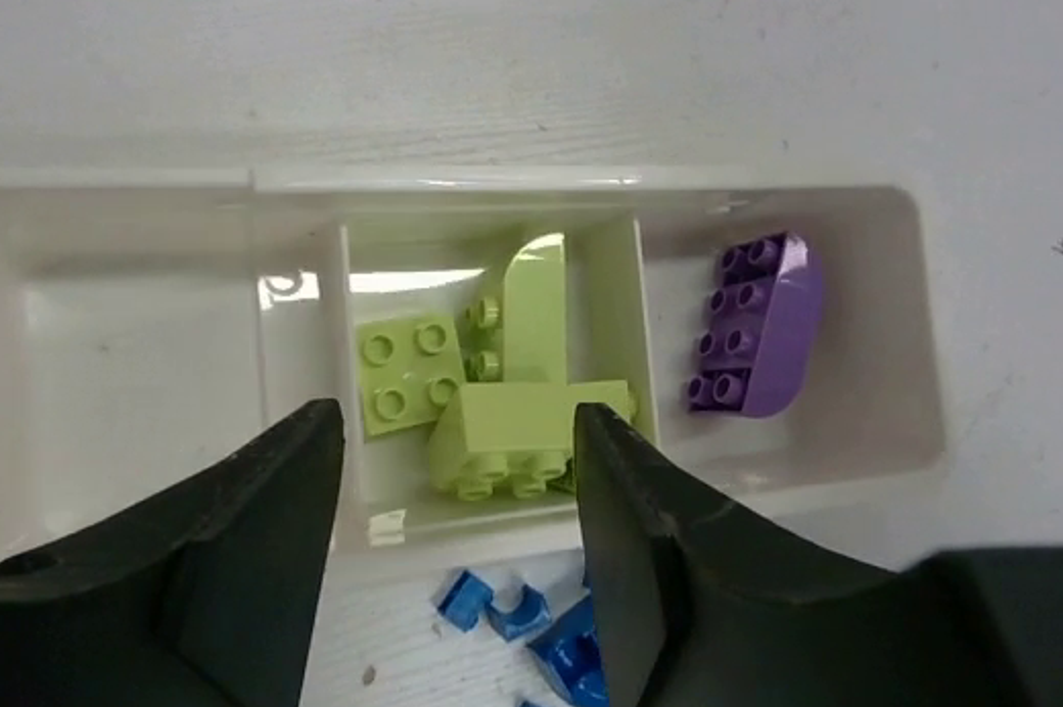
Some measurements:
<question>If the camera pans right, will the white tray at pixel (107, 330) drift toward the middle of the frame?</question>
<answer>no</answer>
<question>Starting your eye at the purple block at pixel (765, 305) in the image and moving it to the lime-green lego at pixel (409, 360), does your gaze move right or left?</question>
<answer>left</answer>
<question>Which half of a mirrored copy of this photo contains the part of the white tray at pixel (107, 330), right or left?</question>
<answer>right</answer>
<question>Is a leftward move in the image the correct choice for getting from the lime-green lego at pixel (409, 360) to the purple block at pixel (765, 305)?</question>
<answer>no</answer>
